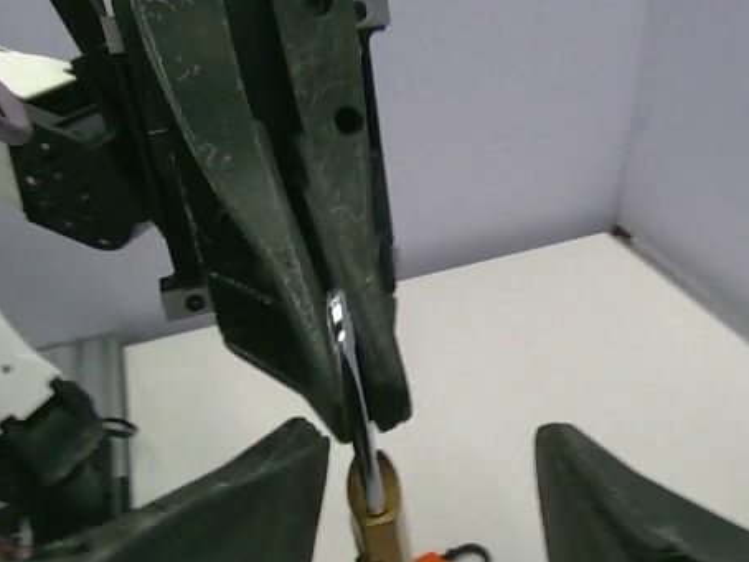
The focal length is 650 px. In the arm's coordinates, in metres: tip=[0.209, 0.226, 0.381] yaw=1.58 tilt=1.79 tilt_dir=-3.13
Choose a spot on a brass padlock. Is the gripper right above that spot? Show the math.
Brass padlock: pixel (375, 528)
Spot straight below the gripper: below the picture
Offset right in the picture ~ -0.012 m
Offset up in the picture ~ -0.017 m (measured in the arm's xy plane; from this camera angle, the point appears above the landing spot)
Picture right, in the arm's axes = (cos(yaw), sin(yaw)) = (cos(1.58), sin(1.58)) = (-0.009, 1.000)
Picture up, in the arm's axes = (-sin(yaw), cos(yaw)) = (-1.000, -0.009)
Move = offset right * picture right + offset up * picture up = -0.012 * (-0.009, 1.000) + (-0.017) * (-1.000, -0.009) = (0.017, -0.012) m
Target = tip + move = (0.209, 0.226) + (0.017, -0.012) = (0.226, 0.214) m
Distance to move = sqrt(0.017**2 + (-0.012)**2) = 0.021 m
Lined up (within 0.02 m)? 0.021 >= 0.02, so no
